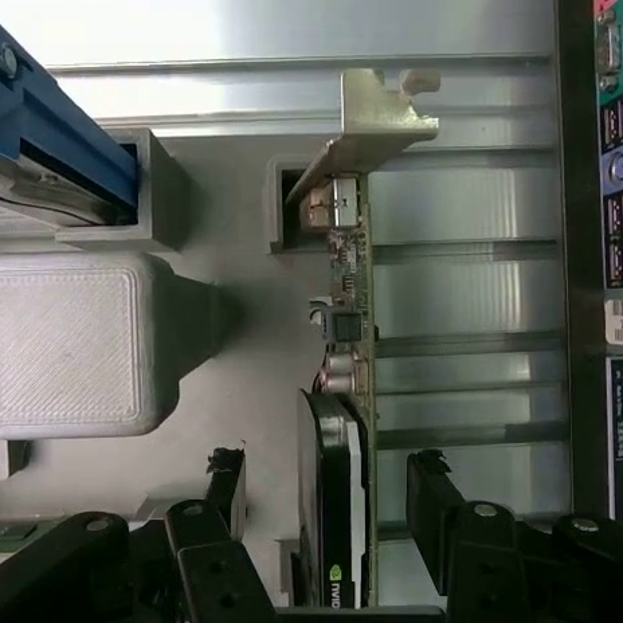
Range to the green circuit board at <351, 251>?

14.7 centimeters

